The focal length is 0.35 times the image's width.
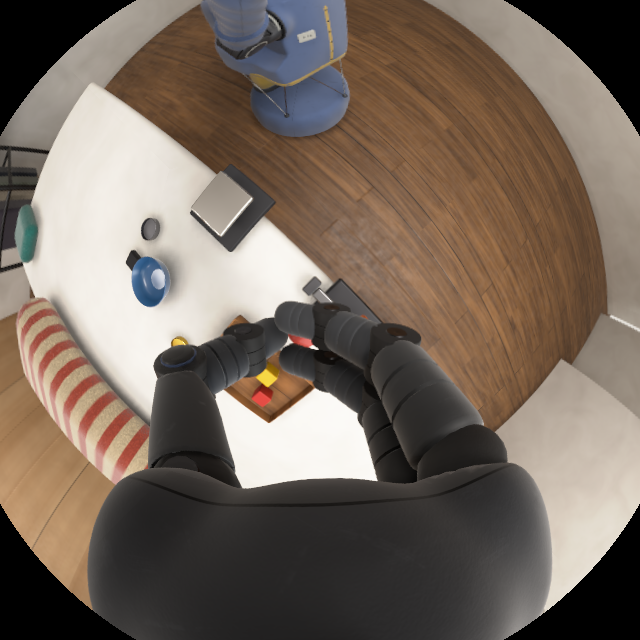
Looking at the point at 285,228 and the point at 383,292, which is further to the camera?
the point at 383,292

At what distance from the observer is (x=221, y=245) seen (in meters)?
0.427

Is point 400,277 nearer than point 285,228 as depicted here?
No

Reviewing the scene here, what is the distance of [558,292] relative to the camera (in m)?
1.210

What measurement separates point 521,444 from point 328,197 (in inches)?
105.81

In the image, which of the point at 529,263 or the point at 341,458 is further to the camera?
the point at 529,263

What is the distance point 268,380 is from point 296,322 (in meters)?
0.397

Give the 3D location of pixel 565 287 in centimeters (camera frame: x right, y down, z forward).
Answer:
(239.7, -31.7, 119.0)

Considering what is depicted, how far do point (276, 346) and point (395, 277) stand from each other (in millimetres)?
1209

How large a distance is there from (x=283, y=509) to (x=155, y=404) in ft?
0.216

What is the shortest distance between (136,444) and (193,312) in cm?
52.2

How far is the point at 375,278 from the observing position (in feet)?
4.012

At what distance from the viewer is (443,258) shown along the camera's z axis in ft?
3.857

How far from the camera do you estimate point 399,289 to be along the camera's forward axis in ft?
4.073

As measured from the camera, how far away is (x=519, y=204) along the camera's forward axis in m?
1.013

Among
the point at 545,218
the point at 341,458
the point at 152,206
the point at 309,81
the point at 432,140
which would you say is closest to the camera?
the point at 152,206

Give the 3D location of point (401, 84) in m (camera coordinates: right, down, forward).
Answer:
(0.533, -1.539, 0.788)

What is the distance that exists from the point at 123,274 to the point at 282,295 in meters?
0.474

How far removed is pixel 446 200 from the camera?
1.059 metres

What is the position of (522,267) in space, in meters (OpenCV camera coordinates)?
(1.545, -0.401, 1.165)

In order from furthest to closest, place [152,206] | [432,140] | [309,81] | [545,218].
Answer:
[545,218] > [432,140] > [309,81] > [152,206]

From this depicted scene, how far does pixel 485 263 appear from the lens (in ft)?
3.848

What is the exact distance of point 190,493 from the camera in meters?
0.027
